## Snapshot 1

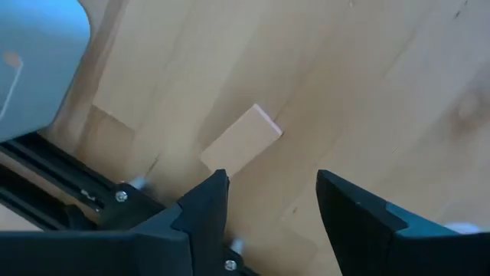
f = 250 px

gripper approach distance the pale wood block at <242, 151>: 0.086 m.
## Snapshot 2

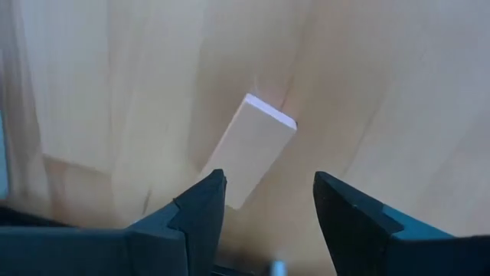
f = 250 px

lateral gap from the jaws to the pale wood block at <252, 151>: Left: 0.007 m.
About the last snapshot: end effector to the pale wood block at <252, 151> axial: 0.030 m.
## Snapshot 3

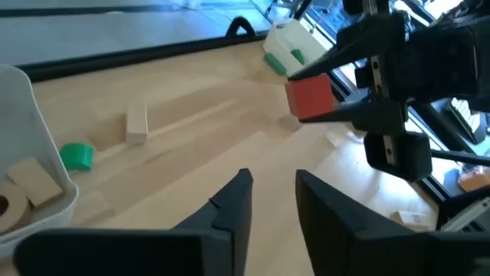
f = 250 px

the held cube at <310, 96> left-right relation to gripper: Right.
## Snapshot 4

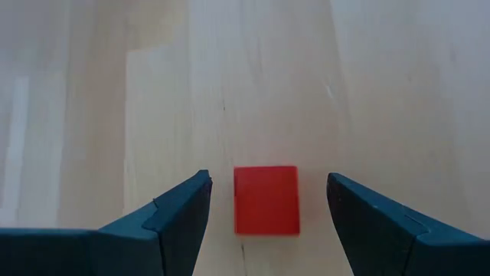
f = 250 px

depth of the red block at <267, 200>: 0.117 m.
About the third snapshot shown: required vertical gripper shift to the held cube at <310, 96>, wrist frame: Up: 0.021 m.
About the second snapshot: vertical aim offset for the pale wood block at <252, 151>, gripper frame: Up: 0.003 m.
